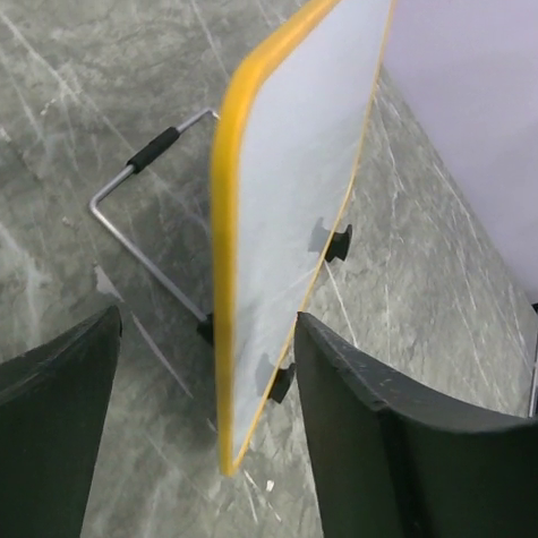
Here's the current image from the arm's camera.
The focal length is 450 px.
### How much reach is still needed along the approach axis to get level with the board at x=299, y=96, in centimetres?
4.7 cm

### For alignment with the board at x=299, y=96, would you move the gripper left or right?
right

